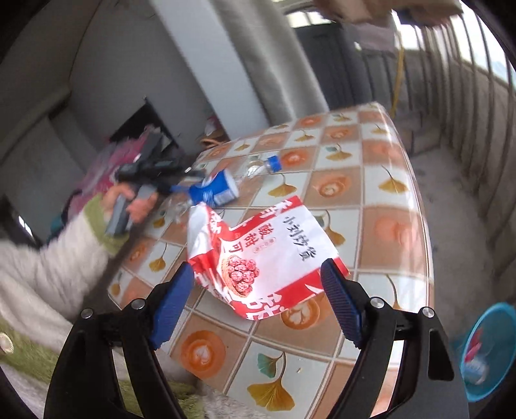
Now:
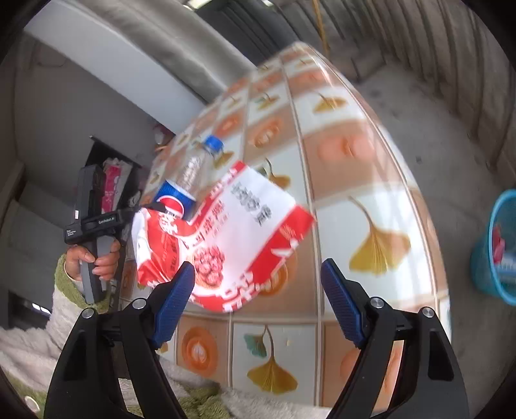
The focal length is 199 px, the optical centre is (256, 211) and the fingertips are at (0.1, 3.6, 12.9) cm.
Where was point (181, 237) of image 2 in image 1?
[222, 239]
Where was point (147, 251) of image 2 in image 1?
[204, 246]
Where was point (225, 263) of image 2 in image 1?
[258, 278]
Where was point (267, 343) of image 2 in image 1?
[279, 366]
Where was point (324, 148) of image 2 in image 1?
[380, 225]
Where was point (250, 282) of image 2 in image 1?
[276, 303]
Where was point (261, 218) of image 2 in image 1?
[305, 255]
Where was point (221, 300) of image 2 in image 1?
[244, 308]
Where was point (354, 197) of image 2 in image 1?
[390, 277]
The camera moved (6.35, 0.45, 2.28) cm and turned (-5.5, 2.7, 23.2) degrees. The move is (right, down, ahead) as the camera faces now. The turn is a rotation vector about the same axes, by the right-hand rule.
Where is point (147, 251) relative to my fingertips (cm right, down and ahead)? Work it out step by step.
Same point in image 1: (204, 246)
Lens distortion: too large to triangulate
Estimated depth ≈ 18.3 cm
Right of the camera ≈ -11.4 cm
Down from the camera ≈ 4.1 cm
Offset = (right, down, depth) − fingertips = (-11.4, 4.1, 18.3) − (0.1, 3.6, 12.9) = (-11.5, 0.5, 5.4) cm
Would the fingertips close on that exact spot? no
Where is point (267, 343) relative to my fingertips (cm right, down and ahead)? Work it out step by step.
Same point in image 1: (279, 366)
Lens distortion: too large to triangulate
Estimated depth ≈ 15.0 cm
Right of the camera ≈ 1.0 cm
Down from the camera ≈ 11.8 cm
Offset = (right, down, depth) − fingertips = (1.0, 11.8, 15.0) − (0.1, 3.6, 12.9) = (0.9, 8.2, 2.1) cm
Would the fingertips close on that exact spot? no
